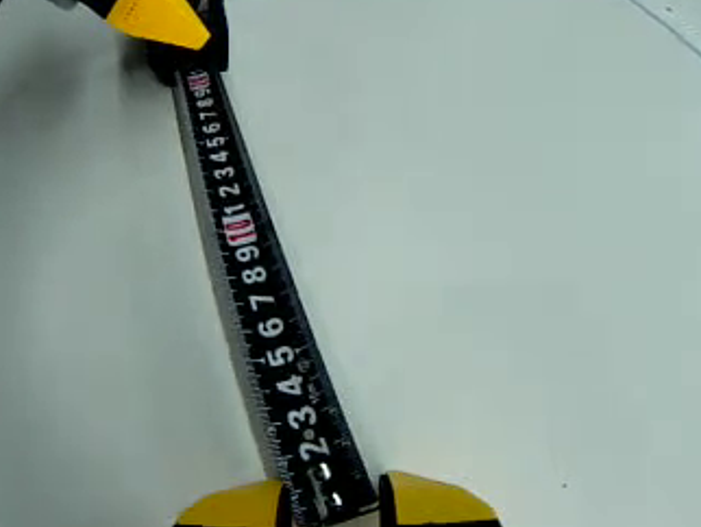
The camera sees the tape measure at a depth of 12 cm.
